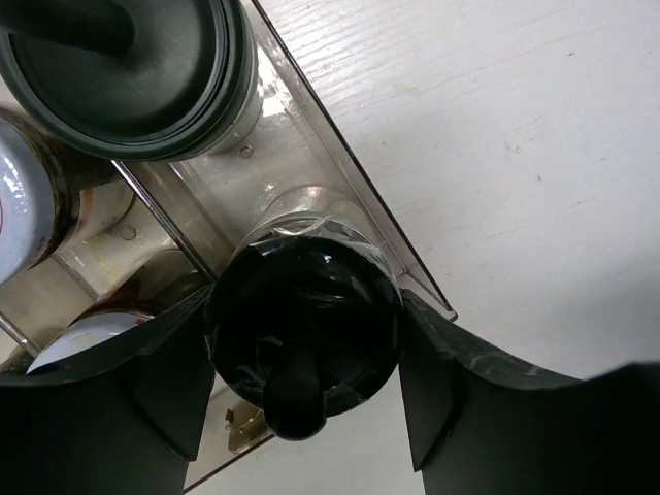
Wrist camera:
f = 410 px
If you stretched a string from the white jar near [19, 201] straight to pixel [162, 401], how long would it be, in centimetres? Estimated: 7.5 cm.
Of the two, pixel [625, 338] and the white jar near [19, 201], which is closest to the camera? It looks like the white jar near [19, 201] is nearer.
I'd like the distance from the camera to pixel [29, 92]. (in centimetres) About 9.7 cm.
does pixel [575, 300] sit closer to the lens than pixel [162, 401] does No
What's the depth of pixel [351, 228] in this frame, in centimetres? The depth is 13.8 cm.
